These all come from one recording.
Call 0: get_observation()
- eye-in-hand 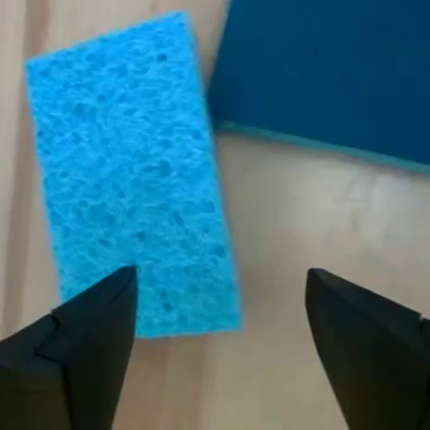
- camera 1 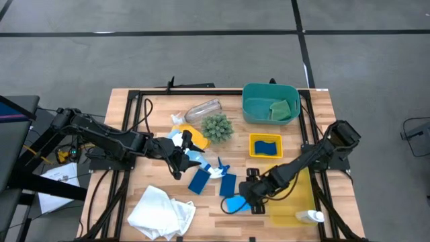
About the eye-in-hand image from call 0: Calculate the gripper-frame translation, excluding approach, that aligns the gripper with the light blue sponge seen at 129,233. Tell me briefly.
Shift it 3.0 cm to the left and 0.4 cm up.
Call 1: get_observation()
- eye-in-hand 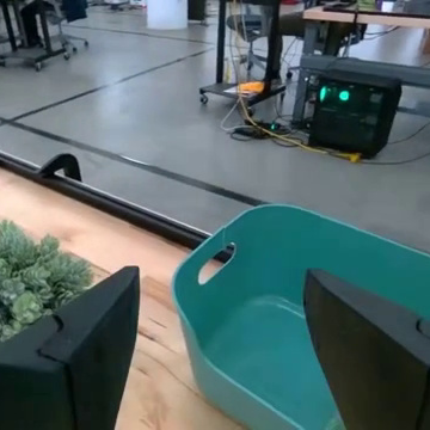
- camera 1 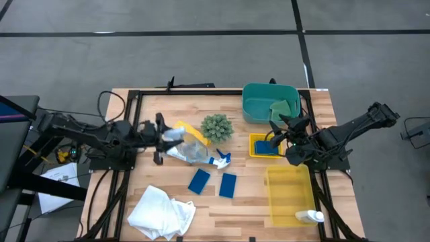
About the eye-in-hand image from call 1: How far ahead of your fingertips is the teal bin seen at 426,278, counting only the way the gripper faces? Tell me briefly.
21.0 cm ahead.
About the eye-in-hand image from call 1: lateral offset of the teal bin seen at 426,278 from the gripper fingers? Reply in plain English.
For the teal bin seen at 426,278: 20.4 cm to the right.
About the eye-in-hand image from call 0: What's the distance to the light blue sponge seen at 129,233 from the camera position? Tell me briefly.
Maybe 13.1 cm.
